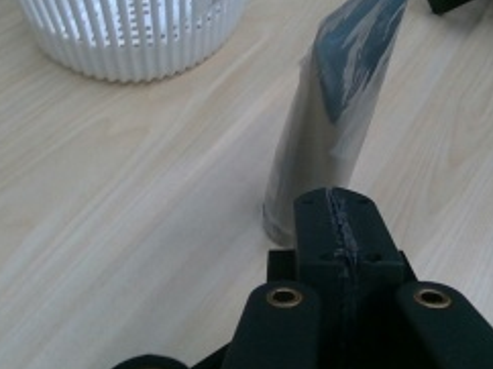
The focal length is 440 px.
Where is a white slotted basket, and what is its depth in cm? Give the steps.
Position in the image: (133, 13)
Edges: (27, 16), (239, 16)
Apparent size = 239 - 27 = 212 px
True size ~ 12.2 cm
Depth = focal length * true size / apparent size = 440 * 12.2 / 212 = 25.3 cm
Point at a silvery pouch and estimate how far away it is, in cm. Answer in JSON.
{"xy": [361, 31], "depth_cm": 12.9}
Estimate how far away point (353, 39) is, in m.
0.129
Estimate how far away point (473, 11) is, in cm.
38.0
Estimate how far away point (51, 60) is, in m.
0.278
